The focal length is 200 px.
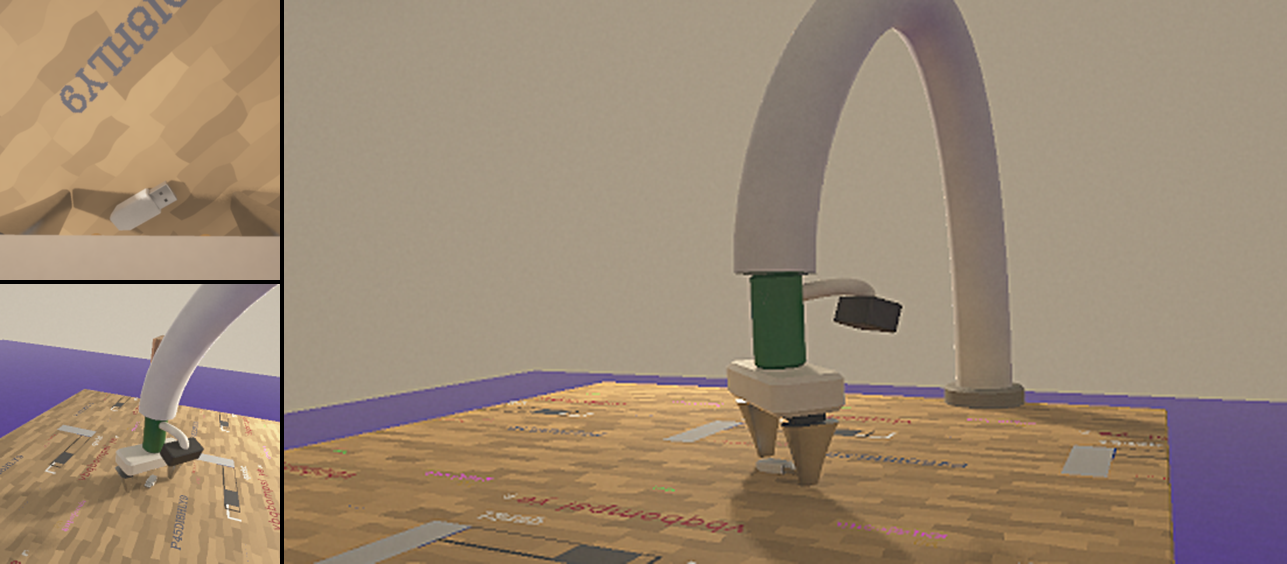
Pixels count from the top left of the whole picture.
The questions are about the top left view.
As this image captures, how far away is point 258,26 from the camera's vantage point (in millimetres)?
92

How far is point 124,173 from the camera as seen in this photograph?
0.118m

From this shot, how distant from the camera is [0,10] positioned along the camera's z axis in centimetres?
9.9

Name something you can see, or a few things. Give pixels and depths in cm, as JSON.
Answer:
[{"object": "plug", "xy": [142, 206], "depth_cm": 11.5}]

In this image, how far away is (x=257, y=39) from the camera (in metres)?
0.094

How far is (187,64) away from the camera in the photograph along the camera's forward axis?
3.91 inches

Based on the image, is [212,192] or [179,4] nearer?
[179,4]

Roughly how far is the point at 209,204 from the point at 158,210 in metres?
0.032

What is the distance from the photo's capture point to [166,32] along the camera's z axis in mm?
96

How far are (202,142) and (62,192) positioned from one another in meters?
0.082

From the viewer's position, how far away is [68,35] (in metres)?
0.100

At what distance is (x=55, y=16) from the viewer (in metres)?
0.098

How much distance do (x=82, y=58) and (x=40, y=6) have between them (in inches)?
1.08

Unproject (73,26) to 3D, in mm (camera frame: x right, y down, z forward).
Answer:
(-30, -53, 98)

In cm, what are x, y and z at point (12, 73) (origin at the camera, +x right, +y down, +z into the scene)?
(-6.2, -3.3, 10.6)

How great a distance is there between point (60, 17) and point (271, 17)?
0.098 m
